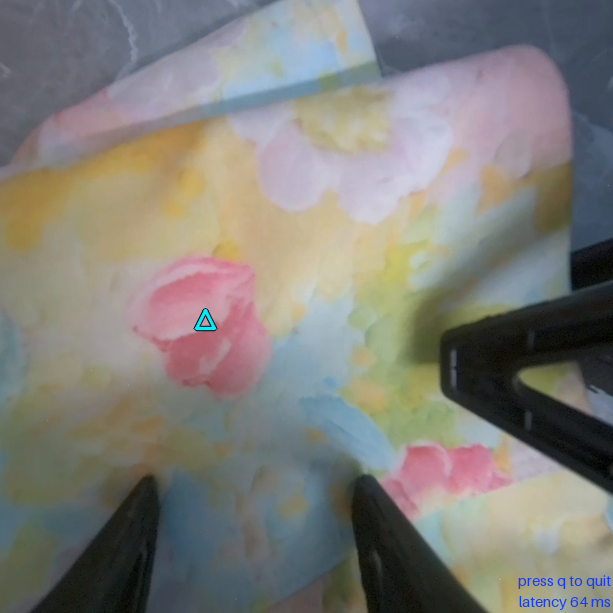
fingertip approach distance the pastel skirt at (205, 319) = 1.4 cm
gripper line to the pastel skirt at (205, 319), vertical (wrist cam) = Up: 4.5 cm
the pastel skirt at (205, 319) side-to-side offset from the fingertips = Left: 1.4 cm
